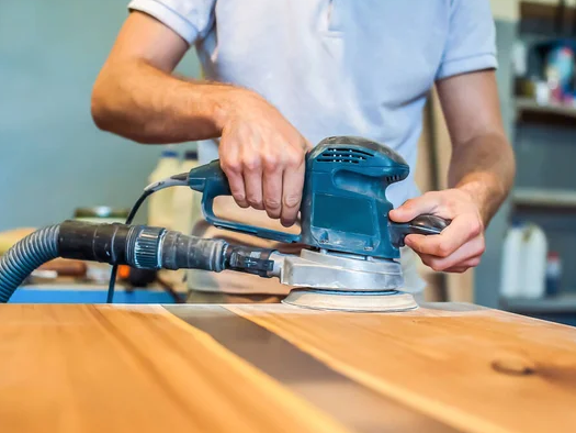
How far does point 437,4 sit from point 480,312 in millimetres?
579

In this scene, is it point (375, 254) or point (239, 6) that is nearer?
point (375, 254)

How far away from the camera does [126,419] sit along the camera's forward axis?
31 centimetres

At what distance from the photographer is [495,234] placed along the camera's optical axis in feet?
6.24

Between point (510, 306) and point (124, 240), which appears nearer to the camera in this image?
point (124, 240)

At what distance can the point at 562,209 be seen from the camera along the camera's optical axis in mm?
2569

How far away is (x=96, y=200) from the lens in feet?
6.56

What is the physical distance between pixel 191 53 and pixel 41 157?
63 cm

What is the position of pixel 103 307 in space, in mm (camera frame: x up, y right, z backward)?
(-97, -198, -637)

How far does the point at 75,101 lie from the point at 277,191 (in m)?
1.52

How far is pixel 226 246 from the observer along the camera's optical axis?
708 millimetres

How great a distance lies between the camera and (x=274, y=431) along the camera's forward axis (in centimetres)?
30

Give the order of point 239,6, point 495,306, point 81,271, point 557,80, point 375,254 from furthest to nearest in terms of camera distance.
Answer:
point 557,80
point 495,306
point 81,271
point 239,6
point 375,254

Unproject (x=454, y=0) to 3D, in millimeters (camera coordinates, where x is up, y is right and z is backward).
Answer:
(390, 301, -1071)

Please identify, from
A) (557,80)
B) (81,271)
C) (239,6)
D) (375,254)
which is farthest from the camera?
(557,80)

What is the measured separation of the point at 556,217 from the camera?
2.56 meters

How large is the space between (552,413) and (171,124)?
61 cm

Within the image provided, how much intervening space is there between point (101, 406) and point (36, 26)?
192 cm

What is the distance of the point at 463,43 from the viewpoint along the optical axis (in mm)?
1084

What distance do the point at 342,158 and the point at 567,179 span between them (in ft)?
7.49

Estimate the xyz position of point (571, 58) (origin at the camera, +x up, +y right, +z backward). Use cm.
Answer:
(61, 110, -230)

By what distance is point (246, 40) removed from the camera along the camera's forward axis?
91cm

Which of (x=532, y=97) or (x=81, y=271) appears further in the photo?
(x=532, y=97)
